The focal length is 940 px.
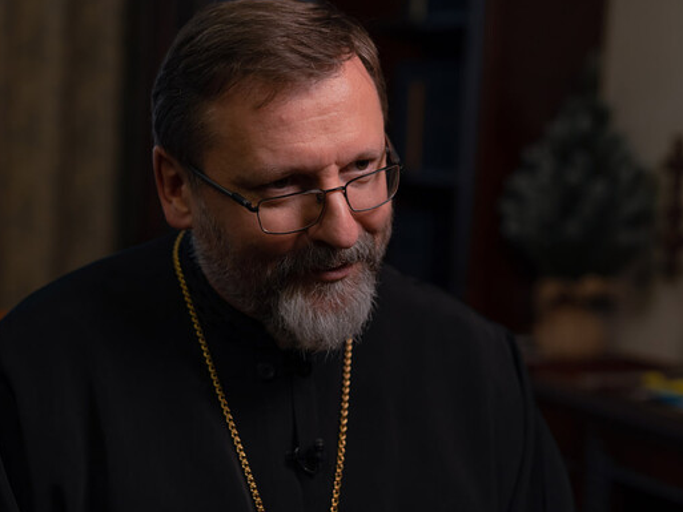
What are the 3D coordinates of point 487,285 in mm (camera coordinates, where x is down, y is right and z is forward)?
(100, 500, 3223)

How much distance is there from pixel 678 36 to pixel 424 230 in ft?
3.65

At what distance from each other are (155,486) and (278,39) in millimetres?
718

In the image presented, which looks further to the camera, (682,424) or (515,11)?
(515,11)

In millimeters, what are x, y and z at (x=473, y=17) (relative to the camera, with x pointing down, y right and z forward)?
(-788, 436, 3119)

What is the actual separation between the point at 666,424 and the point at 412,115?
1623 mm

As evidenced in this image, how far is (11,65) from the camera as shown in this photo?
4.07 m

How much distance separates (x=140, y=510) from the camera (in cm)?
146

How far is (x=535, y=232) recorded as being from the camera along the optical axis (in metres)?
3.05

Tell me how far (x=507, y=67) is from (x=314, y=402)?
185 centimetres

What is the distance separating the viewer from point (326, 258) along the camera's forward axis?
146 centimetres

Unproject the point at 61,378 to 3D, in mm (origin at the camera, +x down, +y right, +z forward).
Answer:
(197, -450, 1515)

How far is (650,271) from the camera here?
10.5ft

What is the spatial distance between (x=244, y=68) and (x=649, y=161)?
217 cm

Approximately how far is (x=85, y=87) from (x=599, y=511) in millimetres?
2921

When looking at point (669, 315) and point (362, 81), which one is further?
point (669, 315)

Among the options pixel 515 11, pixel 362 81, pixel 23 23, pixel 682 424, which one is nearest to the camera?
pixel 362 81

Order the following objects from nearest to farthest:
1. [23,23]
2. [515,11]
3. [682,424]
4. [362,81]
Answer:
[362,81]
[682,424]
[515,11]
[23,23]

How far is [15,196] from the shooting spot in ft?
13.5

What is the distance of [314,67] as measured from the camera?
1413mm

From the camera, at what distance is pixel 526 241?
3.09 m

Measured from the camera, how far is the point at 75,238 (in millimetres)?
4318

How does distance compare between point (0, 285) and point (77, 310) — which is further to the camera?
point (0, 285)
